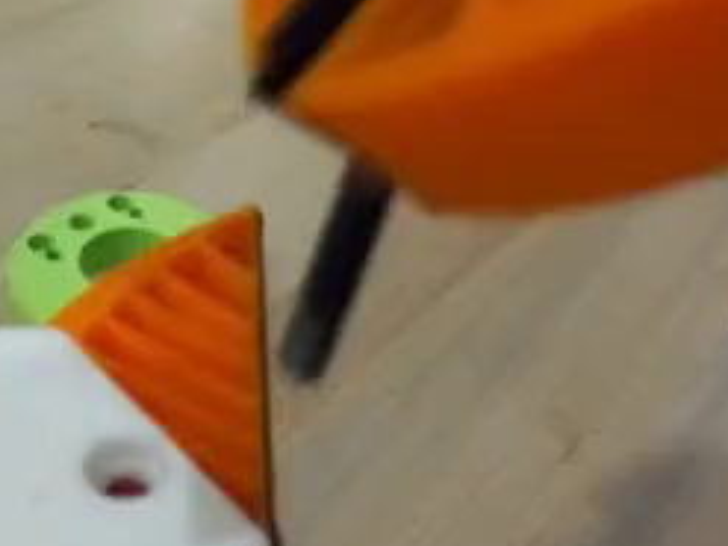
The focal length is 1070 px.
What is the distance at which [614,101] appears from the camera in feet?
0.256

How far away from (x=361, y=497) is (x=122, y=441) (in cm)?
25.9

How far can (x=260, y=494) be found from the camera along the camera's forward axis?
4.21 inches

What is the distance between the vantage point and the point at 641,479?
15.28 inches

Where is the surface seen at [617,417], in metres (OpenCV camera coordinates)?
(0.092, 0.052, 0.408)

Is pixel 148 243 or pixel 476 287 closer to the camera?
pixel 148 243

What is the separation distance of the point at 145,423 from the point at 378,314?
31.8 cm

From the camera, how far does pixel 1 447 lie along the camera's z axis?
0.344 feet

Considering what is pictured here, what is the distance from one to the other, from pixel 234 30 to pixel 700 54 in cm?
52.8

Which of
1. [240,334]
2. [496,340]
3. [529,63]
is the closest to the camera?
[529,63]

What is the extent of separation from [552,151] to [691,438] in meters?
0.347

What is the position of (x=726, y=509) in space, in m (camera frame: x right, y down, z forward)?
(0.123, 0.080, 0.385)

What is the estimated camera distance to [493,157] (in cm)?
8.6

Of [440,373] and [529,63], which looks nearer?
[529,63]

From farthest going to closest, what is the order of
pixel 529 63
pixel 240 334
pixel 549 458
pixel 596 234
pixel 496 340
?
1. pixel 596 234
2. pixel 496 340
3. pixel 549 458
4. pixel 240 334
5. pixel 529 63

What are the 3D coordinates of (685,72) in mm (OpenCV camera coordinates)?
(22, -14, 76)

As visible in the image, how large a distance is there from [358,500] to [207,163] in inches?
7.40

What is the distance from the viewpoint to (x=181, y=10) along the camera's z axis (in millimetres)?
589

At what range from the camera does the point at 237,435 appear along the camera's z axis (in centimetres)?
11.1

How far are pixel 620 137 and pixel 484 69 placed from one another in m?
0.011

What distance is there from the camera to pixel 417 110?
0.276 ft

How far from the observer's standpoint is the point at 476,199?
9.3cm
